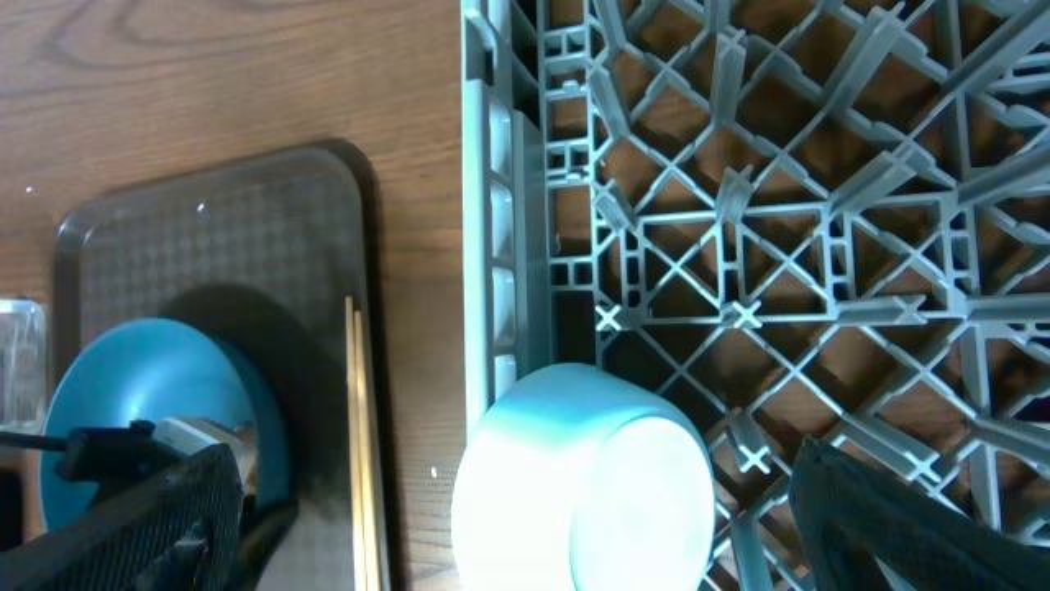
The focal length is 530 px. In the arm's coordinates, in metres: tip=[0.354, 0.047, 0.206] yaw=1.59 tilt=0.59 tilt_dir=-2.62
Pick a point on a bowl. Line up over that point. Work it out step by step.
Bowl: at (584, 491)
Where the gripper would land: (613, 409)
Offset right in the picture: about -0.008 m
Offset up in the picture: about -0.027 m
Picture right, in the arm's axes = (cos(yaw), sin(yaw)) = (cos(1.59), sin(1.59)) = (-0.019, 1.000)
Picture up, in the arm's axes = (-sin(yaw), cos(yaw)) = (-1.000, -0.019)
Move = offset right * picture right + offset up * picture up = -0.008 * (-0.019, 1.000) + (-0.027) * (-1.000, -0.019) = (0.027, -0.007) m
New position = tip + move = (0.354, 0.047) + (0.027, -0.007) = (0.381, 0.040) m
Distance to move = sqrt(0.027^2 + (-0.007)^2) = 0.028 m
Lined up to begin with (within 0.02 m)? 0.028 >= 0.02, so no
